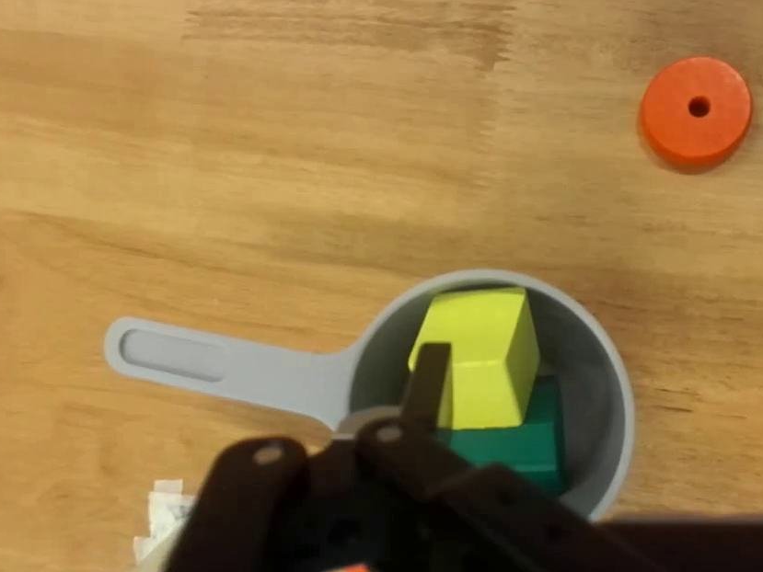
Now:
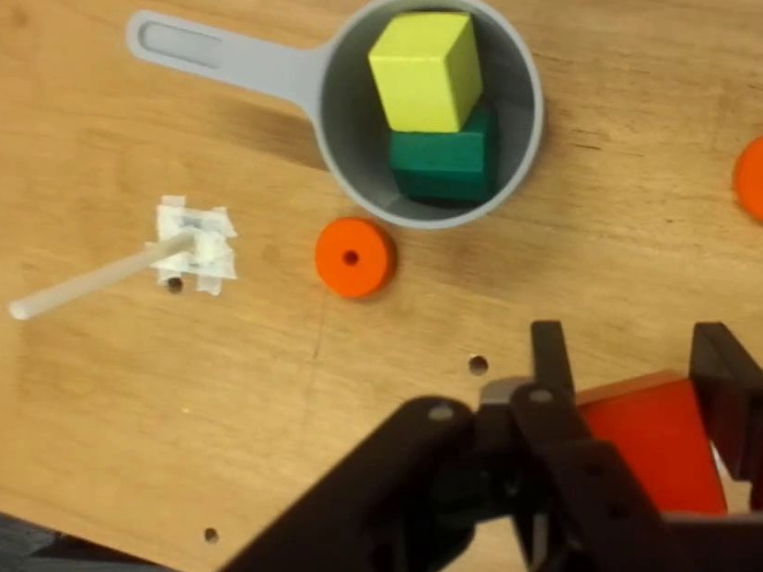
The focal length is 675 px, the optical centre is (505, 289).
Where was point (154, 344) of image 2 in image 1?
out of view
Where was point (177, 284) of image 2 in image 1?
out of view
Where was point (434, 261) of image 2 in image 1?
hidden
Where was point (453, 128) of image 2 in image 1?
[514, 421]
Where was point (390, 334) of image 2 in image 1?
out of view
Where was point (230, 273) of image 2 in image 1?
out of view
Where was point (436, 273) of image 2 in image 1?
hidden
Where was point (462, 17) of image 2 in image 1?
[517, 297]
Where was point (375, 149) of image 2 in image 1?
hidden
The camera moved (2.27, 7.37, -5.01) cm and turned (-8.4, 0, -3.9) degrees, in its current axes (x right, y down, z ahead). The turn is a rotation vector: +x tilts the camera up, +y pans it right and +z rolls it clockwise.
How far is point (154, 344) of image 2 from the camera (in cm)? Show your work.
In image 1: out of view, so can't triangulate
Estimated depth ≈ 34.7 cm
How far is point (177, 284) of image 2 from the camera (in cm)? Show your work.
In image 1: out of view, so can't triangulate
Estimated depth ≈ 34.0 cm
